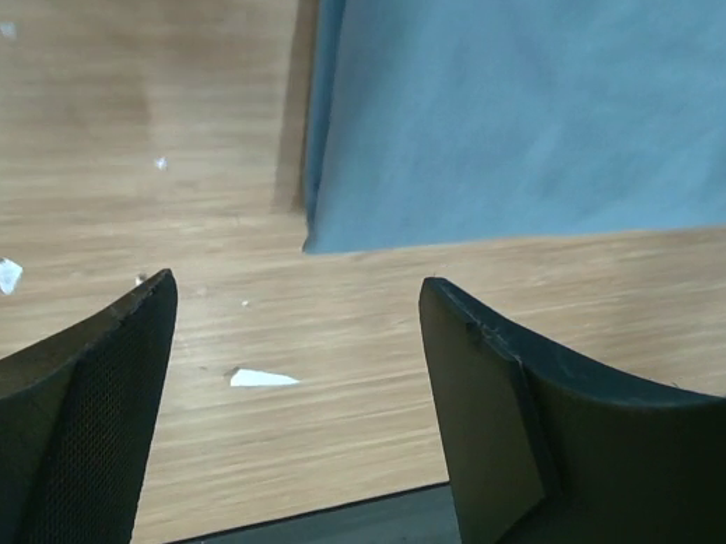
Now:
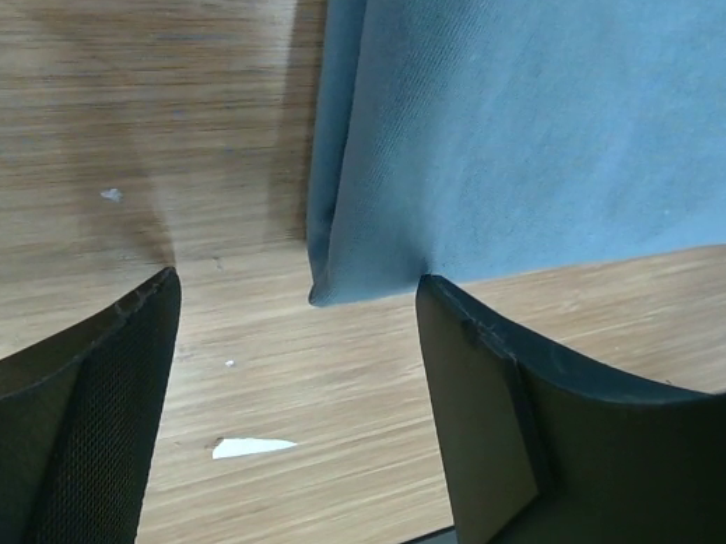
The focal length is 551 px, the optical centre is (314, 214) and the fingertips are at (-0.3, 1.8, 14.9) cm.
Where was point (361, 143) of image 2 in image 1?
[338, 131]
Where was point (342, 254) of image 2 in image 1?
[325, 214]
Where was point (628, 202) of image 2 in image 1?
[562, 186]
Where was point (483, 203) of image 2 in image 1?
[432, 180]
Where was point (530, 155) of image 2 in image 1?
[469, 144]
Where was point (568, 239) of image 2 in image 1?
[509, 214]
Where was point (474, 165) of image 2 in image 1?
[423, 149]
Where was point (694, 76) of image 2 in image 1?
[617, 86]
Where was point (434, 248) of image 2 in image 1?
[400, 214]
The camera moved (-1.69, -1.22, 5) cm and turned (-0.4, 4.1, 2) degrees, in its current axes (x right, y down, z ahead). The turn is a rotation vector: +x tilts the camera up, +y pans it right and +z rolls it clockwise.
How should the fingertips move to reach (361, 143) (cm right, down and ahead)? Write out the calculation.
Same point in image 1: (338, 131)
Lens distortion: small
With the camera's turn undone = (338, 131) rotated by (0.4, -4.1, -2) degrees = (296, 127)
Shift in x = 296 - 361 = -65 px
Pixels from centre = 296 - 314 = -18 px
Depth = (focal length * move right - pixels from centre * move ahead) / shift = (551 * (-1.69) - (-18) * 5) / (-65) = (-931.19 - (-90)) / (-65) = -841.19 / (-65) = 12.9 cm
Right of the camera = (x - centre x) * depth / focal length = (361 - 314) * 12.9 / 551 = 1.1 cm
Down from the camera = (y - centre y) * depth / focal length = (143 - 214) * 12.9 / 551 = -1.7 cm
Offset = (right, down, depth) - fingertips = (1.1, -1.7, 12.9) - (-0.3, 1.8, 14.9) = (1.4, -3.5, -2.0) cm
Between the fingers? no
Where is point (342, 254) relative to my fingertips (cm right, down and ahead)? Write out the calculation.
Same point in image 1: (325, 214)
Lens distortion: small
With the camera's turn undone = (325, 214) rotated by (0.4, -4.1, -2) degrees = (285, 210)
Shift in x = 285 - 342 = -57 px
Pixels from centre = 285 - 314 = -29 px
Depth = (focal length * move right - pixels from centre * move ahead) / shift = (551 * (-1.69) - (-29) * 5) / (-57) = (-931.19 - (-145)) / (-57) = -786.19 / (-57) = 13.8 cm
Right of the camera = (x - centre x) * depth / focal length = (342 - 314) * 13.8 / 551 = 0.7 cm
Down from the camera = (y - centre y) * depth / focal length = (254 - 214) * 13.8 / 551 = 1.0 cm
Offset = (right, down, depth) - fingertips = (0.7, 1.0, 13.8) - (-0.3, 1.8, 14.9) = (1.0, -0.8, -1.1) cm
Between the fingers? maybe
